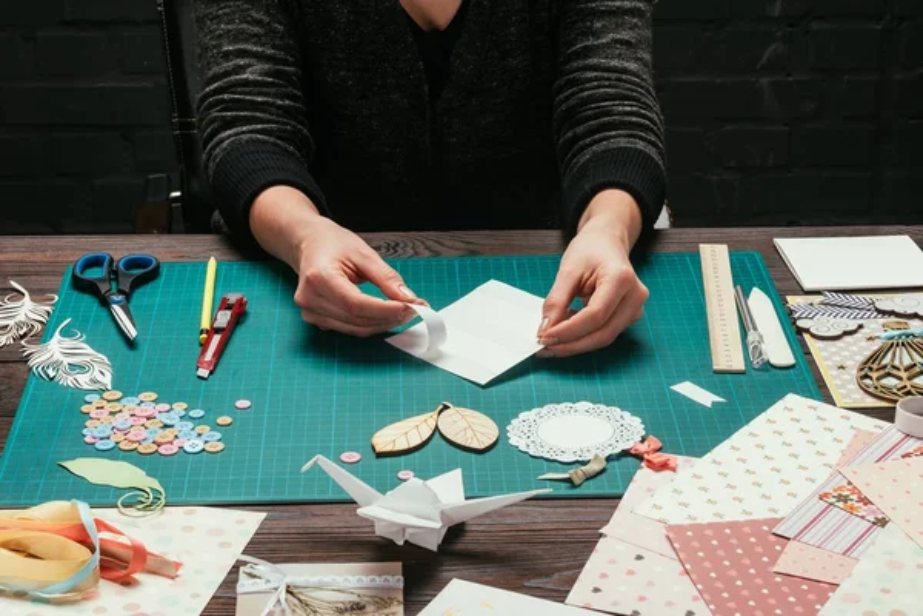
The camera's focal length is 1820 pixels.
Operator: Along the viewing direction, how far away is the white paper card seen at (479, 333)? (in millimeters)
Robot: 1444
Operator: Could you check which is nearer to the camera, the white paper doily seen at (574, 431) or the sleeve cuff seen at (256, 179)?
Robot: white paper doily
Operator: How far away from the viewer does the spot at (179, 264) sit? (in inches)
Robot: 61.7
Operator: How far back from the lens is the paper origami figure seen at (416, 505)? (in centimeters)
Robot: 120.0
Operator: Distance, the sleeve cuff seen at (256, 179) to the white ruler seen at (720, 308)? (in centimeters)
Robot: 42.1
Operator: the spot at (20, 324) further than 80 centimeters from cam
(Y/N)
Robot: Y
